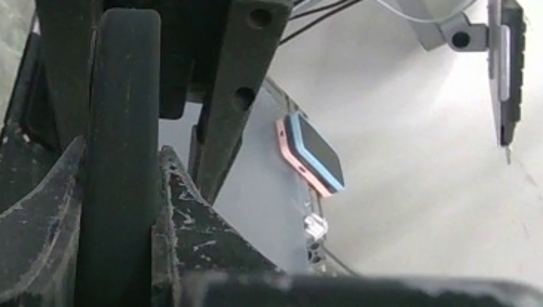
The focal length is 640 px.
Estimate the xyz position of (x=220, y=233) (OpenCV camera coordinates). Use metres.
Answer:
(-0.008, 0.011, 0.093)

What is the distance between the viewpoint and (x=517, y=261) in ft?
6.03

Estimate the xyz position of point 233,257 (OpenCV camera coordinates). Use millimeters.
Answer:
(-5, 13, 85)

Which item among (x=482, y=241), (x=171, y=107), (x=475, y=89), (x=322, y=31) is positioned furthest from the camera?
(x=482, y=241)

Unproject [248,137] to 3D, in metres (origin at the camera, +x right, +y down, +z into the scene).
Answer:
(-0.035, -0.024, 0.911)

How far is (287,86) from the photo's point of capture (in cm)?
122.4

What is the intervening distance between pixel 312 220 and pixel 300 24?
0.939 feet

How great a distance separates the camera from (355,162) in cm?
142.4

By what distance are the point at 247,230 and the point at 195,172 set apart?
1.828 ft

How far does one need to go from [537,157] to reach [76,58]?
141.7 cm

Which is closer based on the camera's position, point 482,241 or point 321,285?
point 321,285

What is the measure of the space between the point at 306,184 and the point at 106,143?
0.93 m

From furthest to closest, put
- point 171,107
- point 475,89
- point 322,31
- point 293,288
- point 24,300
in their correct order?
1. point 475,89
2. point 322,31
3. point 171,107
4. point 24,300
5. point 293,288

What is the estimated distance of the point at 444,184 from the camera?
1.53 metres

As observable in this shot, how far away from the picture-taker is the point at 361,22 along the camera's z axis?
112.8 centimetres

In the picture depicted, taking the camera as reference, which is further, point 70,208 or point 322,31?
point 322,31

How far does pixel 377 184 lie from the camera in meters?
1.50

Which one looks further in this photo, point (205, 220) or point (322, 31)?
point (322, 31)

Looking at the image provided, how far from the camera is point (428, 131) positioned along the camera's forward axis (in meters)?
1.37

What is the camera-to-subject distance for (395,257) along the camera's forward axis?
1.75 m

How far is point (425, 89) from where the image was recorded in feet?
4.19

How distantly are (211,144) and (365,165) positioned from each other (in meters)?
1.21

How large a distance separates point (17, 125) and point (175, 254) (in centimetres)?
47.1
